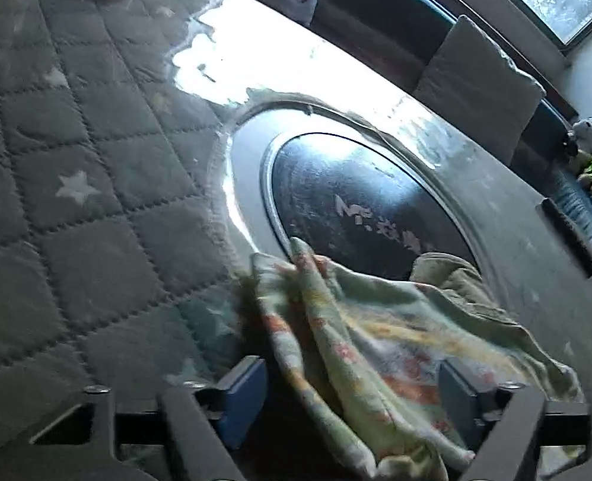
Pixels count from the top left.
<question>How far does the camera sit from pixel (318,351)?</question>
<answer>About 215 millimeters</answer>
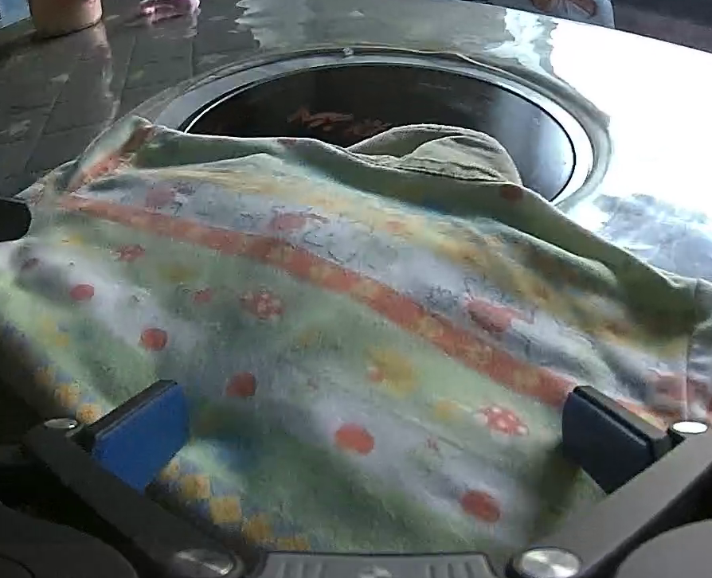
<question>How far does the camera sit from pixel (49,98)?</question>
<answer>About 404 millimeters</answer>
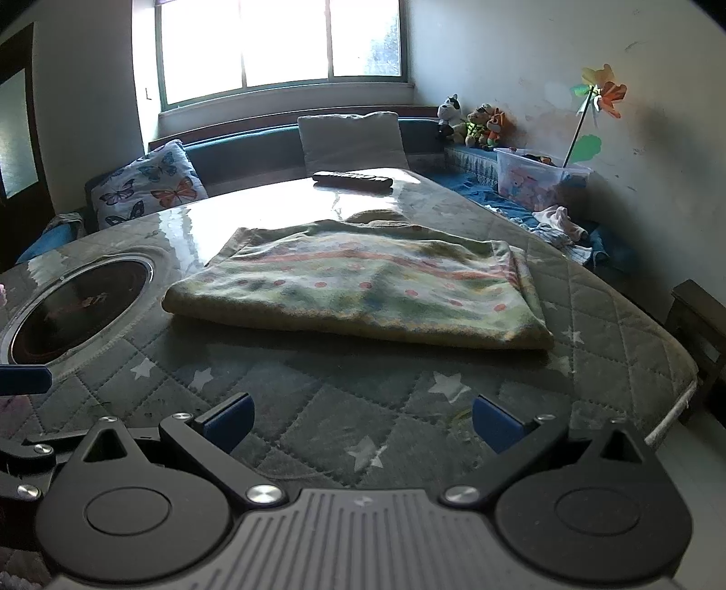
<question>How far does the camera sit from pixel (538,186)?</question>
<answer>About 1275 millimeters</answer>
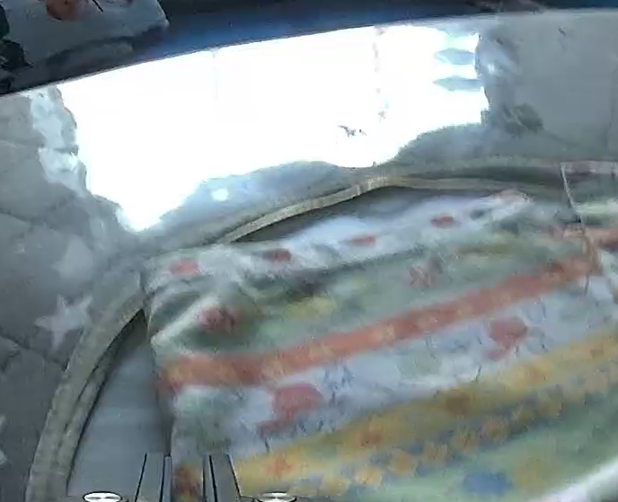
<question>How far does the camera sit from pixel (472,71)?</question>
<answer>About 397 millimeters</answer>
